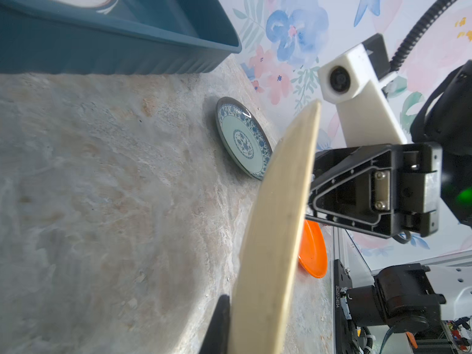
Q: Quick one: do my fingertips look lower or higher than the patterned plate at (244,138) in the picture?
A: Lower.
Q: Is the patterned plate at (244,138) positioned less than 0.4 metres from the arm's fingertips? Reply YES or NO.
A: YES.
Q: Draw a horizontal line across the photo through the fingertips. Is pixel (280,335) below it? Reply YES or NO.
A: YES.
